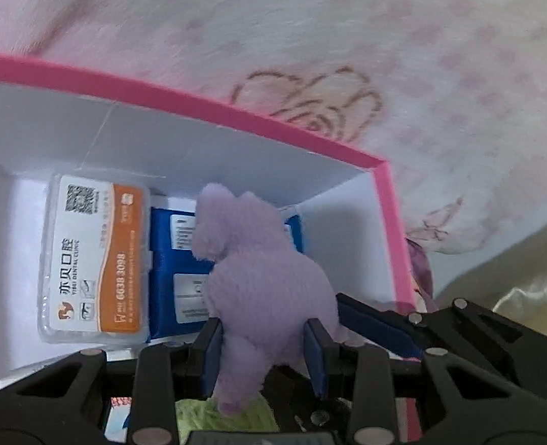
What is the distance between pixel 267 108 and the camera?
18.9 cm

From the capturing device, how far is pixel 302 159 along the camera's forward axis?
0.701 feet

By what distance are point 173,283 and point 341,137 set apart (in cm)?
13.4

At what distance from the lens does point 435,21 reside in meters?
0.16

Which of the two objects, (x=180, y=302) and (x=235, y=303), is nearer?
(x=235, y=303)

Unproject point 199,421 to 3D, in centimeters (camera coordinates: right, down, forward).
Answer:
(-3.4, 9.5, 16.0)

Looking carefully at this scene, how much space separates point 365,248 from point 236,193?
0.09 metres

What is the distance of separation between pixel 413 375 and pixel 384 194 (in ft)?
0.51

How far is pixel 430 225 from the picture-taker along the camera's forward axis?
1.140 ft

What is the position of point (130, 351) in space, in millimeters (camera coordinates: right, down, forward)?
(-75, 68, 181)

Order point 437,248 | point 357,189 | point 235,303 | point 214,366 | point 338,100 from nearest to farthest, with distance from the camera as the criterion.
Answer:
point 214,366 → point 235,303 → point 338,100 → point 357,189 → point 437,248

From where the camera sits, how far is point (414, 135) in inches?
9.39

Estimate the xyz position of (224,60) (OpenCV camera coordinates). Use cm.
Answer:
(-2.1, -7.2, 15.7)

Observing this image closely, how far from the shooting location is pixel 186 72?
0.16 meters

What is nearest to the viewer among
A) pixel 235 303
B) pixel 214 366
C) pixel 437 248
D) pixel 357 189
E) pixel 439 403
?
pixel 439 403

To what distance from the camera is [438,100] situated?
0.693ft

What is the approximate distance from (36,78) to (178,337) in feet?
0.52

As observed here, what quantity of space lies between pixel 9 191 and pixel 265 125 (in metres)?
0.15

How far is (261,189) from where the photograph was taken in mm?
248

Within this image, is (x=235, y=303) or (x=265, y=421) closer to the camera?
(x=235, y=303)

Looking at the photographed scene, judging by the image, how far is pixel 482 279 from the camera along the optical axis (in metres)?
0.72

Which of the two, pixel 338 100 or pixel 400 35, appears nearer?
pixel 400 35

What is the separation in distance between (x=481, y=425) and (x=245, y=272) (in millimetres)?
110
